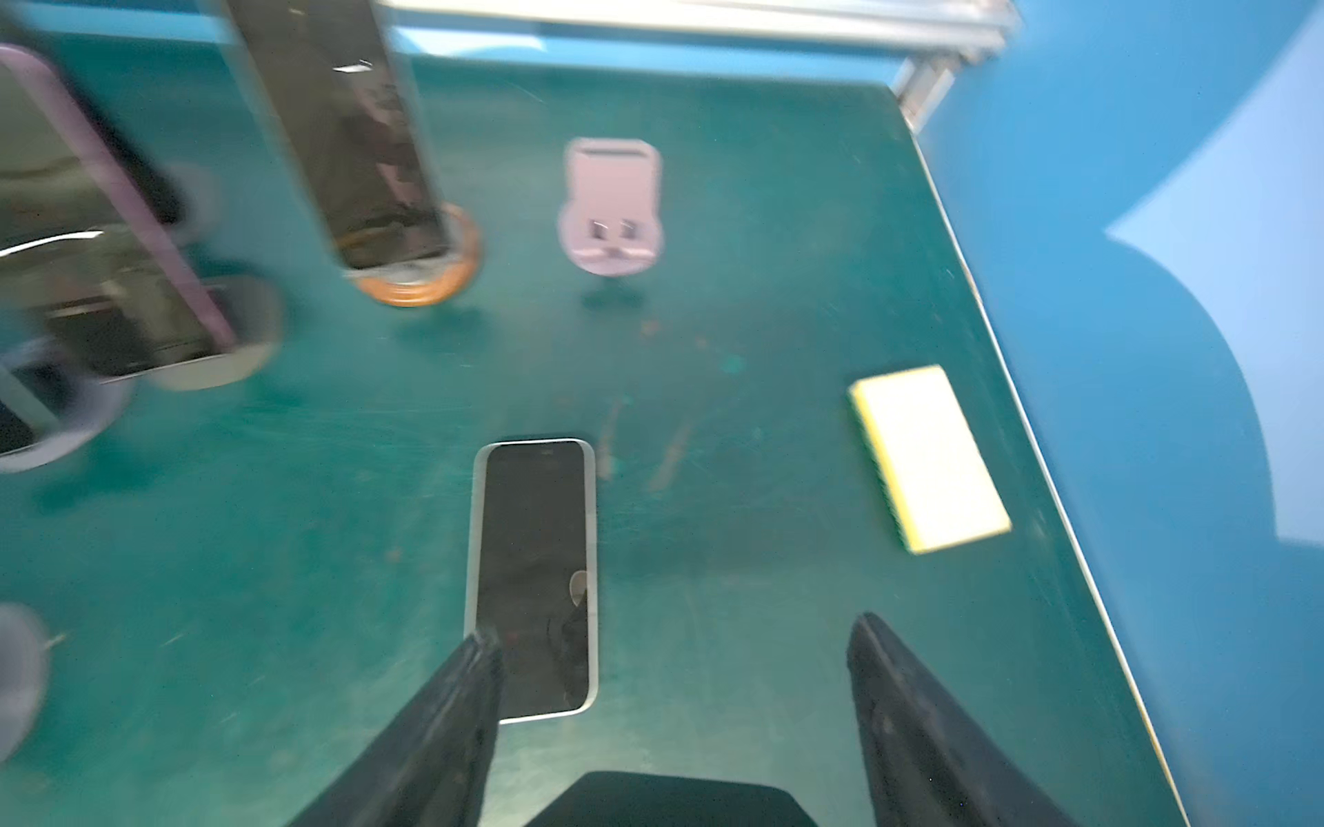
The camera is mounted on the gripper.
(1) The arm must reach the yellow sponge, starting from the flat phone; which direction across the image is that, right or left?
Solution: Right
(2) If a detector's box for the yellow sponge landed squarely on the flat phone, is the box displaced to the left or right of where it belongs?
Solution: Left
